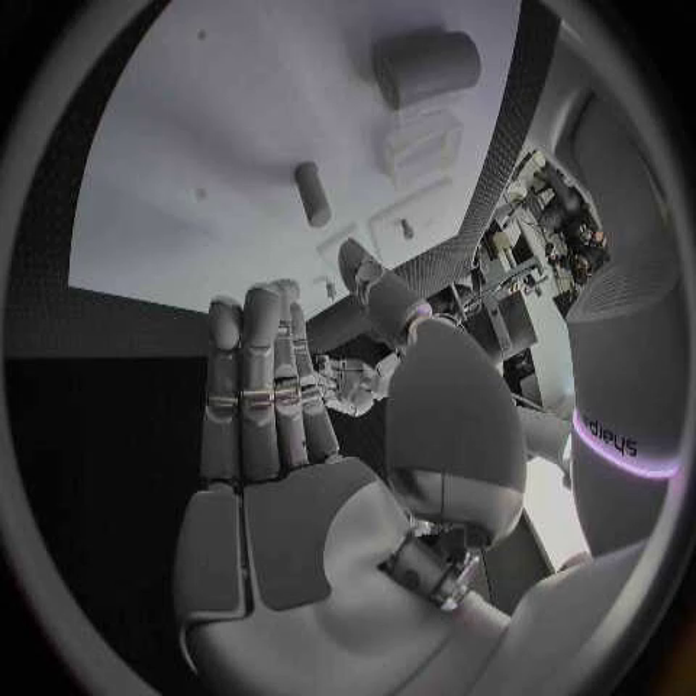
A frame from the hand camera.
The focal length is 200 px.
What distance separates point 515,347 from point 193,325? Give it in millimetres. 1473 mm
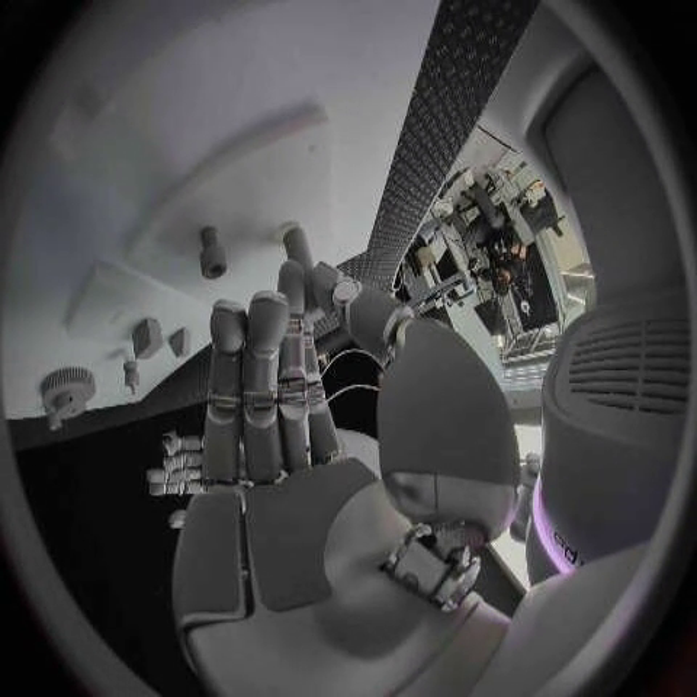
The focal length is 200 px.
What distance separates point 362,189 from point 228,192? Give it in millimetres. 93 mm
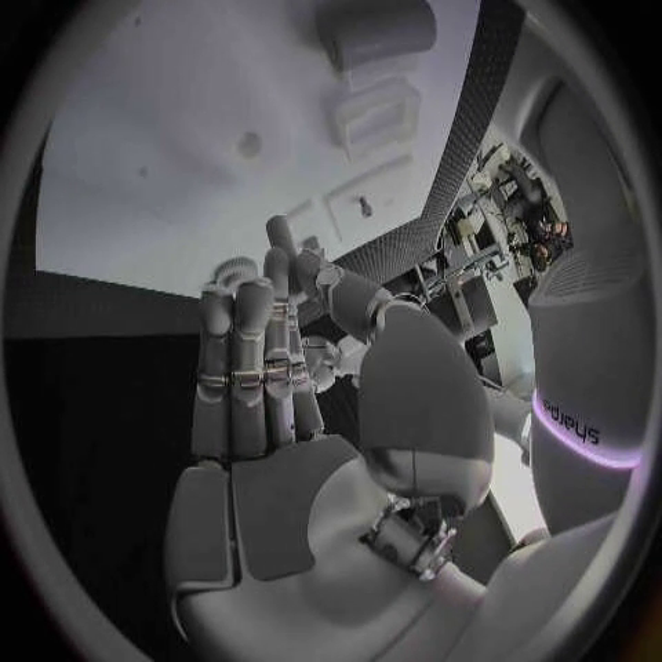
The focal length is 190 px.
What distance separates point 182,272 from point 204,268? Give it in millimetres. 29 mm
